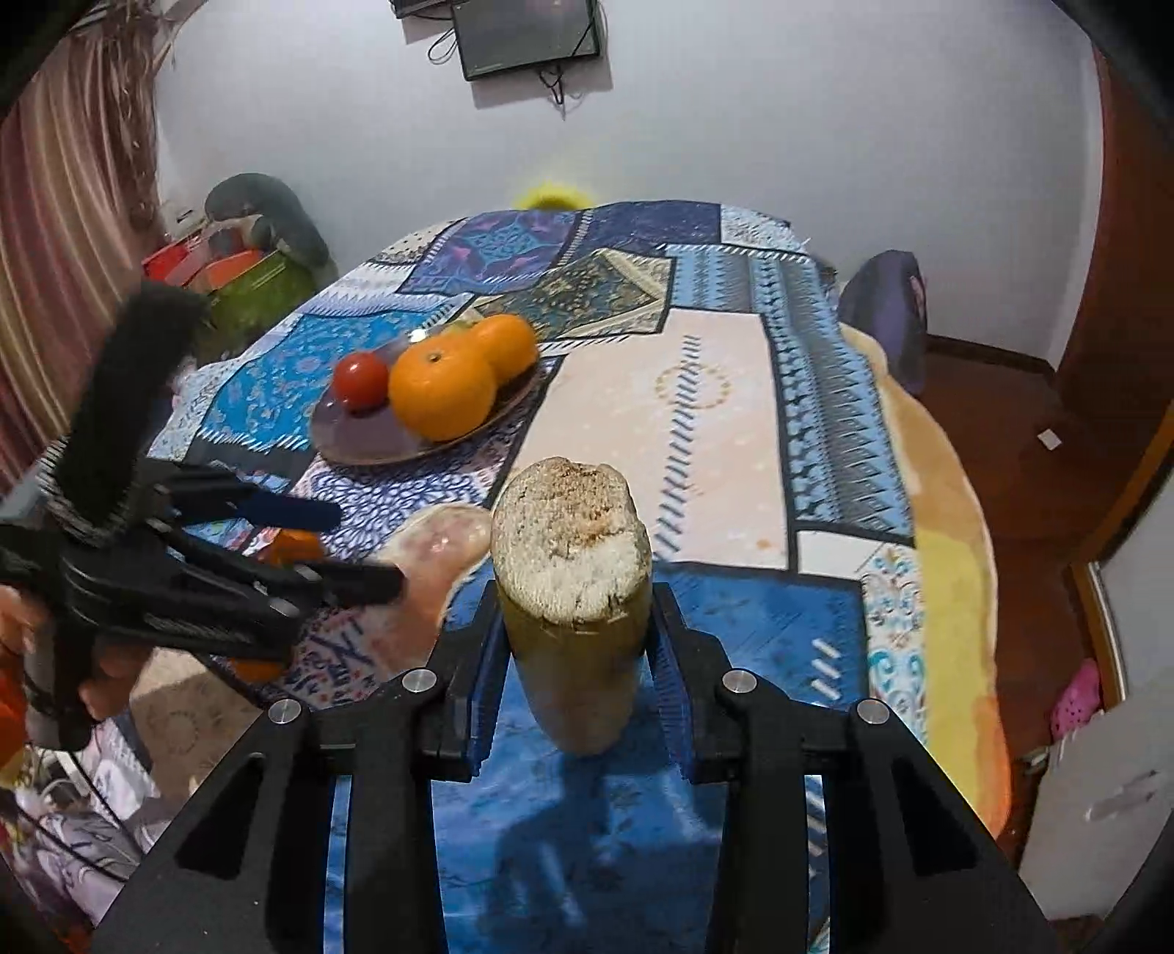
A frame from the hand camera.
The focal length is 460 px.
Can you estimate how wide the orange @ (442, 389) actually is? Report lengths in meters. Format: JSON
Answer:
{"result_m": 0.063}
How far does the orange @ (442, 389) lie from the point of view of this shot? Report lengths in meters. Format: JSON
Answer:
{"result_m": 0.242}
